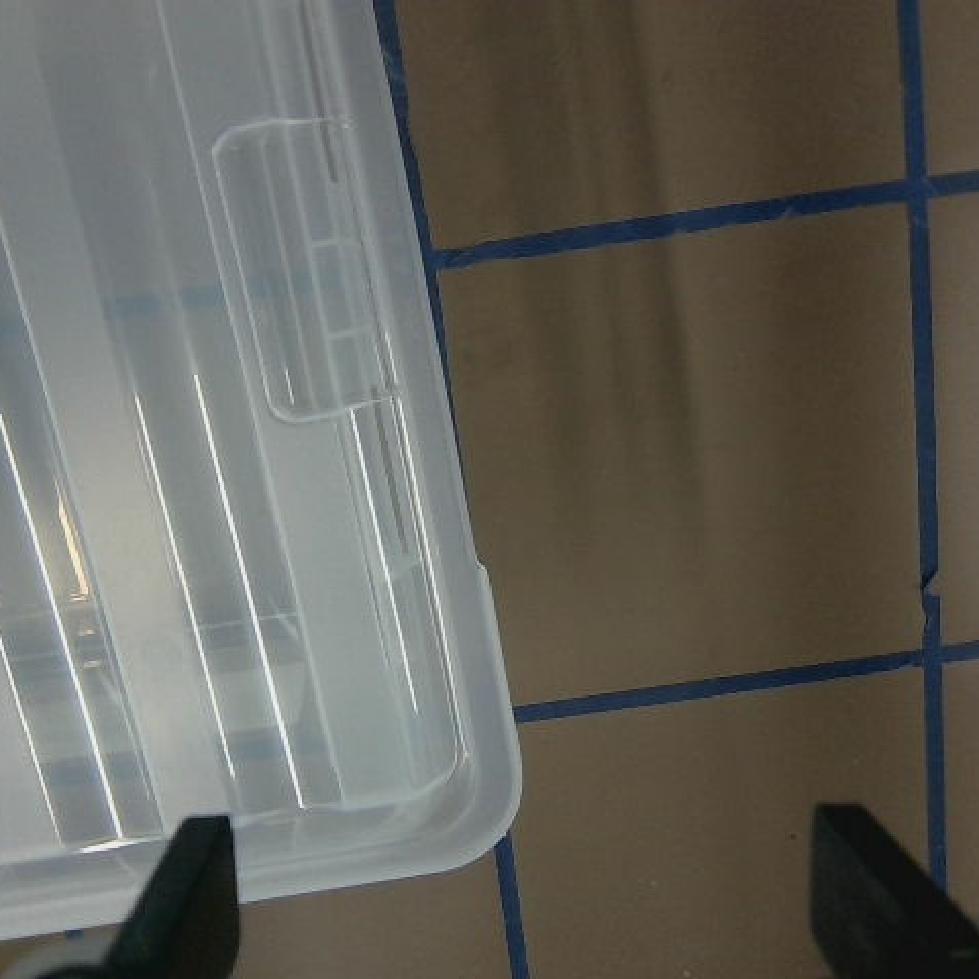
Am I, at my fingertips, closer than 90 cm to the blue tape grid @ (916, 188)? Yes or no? Yes.
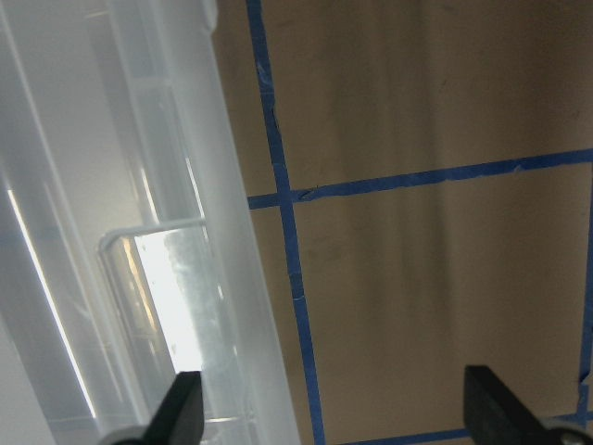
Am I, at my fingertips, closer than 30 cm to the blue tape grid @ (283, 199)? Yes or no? Yes.
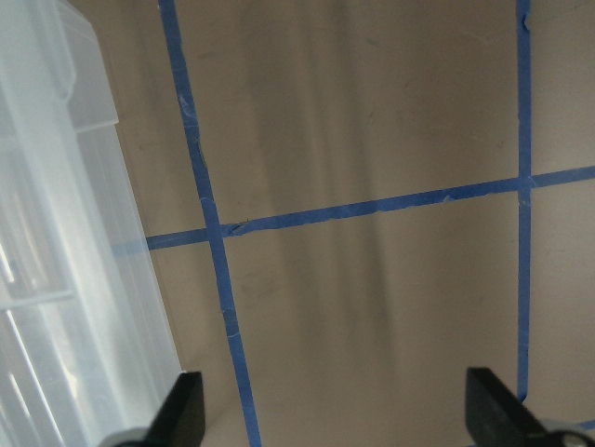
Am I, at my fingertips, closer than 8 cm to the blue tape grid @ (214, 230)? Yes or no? No.
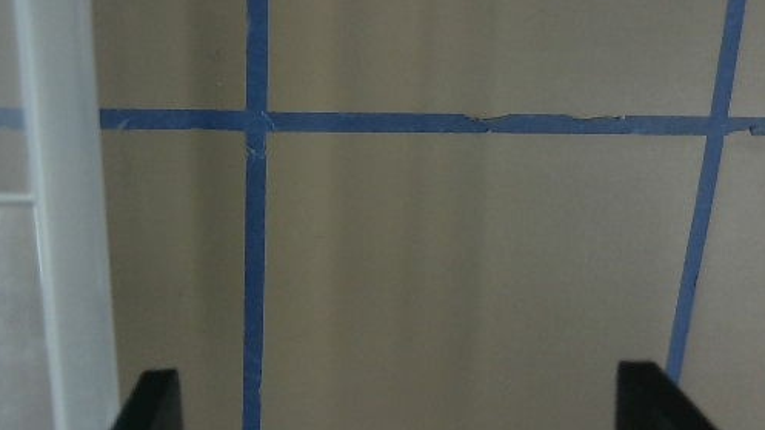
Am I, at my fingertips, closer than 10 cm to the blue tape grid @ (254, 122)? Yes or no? No.
